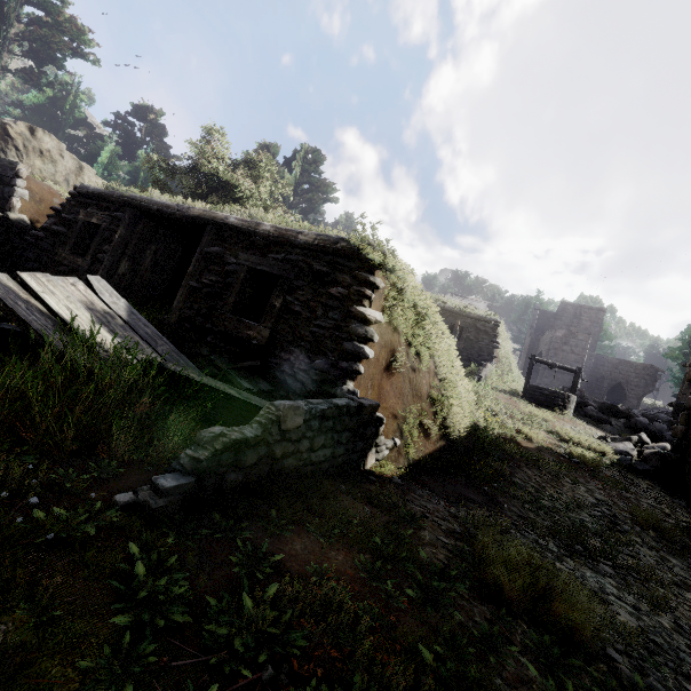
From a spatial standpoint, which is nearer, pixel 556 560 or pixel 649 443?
pixel 556 560

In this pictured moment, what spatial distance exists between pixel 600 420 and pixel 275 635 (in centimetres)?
1780

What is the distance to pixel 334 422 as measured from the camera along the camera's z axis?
3.92 metres

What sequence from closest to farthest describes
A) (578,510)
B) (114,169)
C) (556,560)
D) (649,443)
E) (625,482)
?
1. (556,560)
2. (578,510)
3. (625,482)
4. (649,443)
5. (114,169)

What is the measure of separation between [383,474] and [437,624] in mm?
2478

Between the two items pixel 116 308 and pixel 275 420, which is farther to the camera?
pixel 116 308

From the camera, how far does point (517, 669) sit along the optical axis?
88.6 inches

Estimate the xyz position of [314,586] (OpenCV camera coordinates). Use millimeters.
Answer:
(-197, 1506, 2286)

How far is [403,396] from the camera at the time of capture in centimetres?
594

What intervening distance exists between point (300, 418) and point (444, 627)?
5.99ft

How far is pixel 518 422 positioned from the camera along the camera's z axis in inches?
433

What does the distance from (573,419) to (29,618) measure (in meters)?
16.7

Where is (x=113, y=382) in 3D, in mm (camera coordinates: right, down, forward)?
(-2031, 326, 3221)

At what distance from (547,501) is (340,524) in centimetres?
521

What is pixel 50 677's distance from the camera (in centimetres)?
127

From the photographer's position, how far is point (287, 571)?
7.67ft

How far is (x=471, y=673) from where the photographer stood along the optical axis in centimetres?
195

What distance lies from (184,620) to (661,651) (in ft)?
13.1

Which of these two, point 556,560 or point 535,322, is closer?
point 556,560

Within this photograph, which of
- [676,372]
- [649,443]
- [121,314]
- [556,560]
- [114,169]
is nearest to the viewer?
[556,560]

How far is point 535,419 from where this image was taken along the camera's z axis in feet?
40.1

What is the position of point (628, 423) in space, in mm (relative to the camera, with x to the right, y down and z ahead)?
(11867, 3283, 15260)

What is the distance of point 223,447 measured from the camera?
2.72 m
